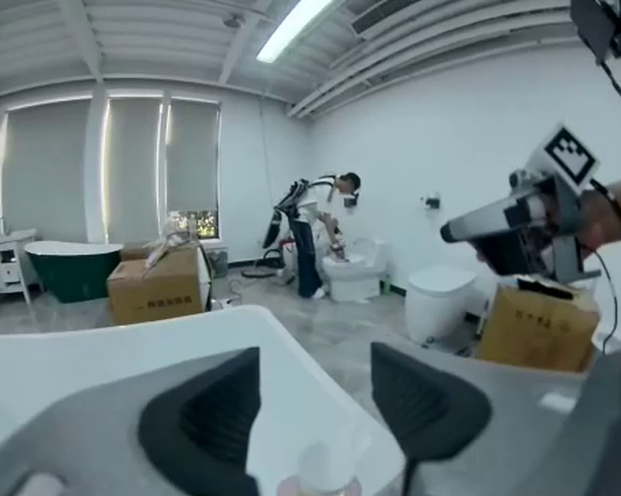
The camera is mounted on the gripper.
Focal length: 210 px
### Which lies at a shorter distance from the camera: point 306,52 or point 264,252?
point 306,52

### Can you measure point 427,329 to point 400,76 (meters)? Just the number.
2.6

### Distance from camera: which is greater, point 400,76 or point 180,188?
point 180,188

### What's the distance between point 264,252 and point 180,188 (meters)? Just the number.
1.6

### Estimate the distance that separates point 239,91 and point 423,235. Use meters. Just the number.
3.3

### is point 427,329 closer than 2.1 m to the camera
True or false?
true

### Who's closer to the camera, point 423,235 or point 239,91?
point 423,235

